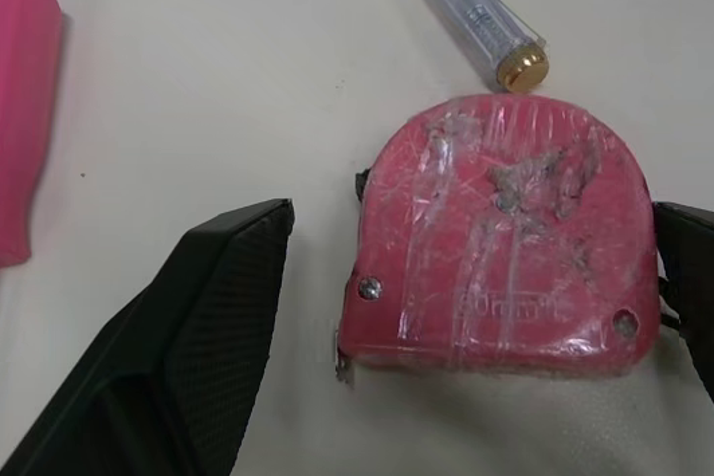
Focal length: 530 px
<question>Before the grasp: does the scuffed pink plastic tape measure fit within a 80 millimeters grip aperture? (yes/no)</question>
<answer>yes</answer>
